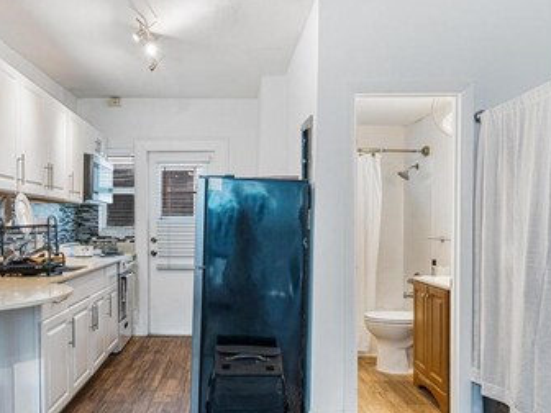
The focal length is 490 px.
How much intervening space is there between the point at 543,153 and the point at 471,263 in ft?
2.77

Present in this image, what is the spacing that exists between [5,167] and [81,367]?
4.60 ft

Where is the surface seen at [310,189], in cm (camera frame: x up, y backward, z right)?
(10, -304, 19)

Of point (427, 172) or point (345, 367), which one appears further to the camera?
point (427, 172)

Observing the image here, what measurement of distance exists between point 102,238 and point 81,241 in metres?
0.25

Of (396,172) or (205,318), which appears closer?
(205,318)

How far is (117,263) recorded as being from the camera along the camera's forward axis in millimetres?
4154

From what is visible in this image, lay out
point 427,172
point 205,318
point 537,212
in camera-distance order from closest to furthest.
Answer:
1. point 537,212
2. point 205,318
3. point 427,172

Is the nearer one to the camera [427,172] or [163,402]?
[163,402]

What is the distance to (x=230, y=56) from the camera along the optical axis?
412 cm

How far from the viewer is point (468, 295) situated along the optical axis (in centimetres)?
308

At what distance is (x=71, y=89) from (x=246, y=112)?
1866 millimetres

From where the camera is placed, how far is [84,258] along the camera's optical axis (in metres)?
4.21

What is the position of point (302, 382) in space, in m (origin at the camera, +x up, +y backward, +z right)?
(-1.06, -2.93, 0.15)

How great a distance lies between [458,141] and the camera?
314 centimetres

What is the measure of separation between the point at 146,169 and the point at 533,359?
403cm

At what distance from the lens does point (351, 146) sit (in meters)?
3.03

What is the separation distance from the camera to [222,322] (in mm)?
2951

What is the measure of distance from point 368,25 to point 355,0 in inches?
6.5

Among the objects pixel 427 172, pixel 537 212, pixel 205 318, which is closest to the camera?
pixel 537 212

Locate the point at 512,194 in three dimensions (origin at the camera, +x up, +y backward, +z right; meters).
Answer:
(0.05, -2.73, 1.19)

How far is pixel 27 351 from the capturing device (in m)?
2.41

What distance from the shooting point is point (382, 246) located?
4.95 meters
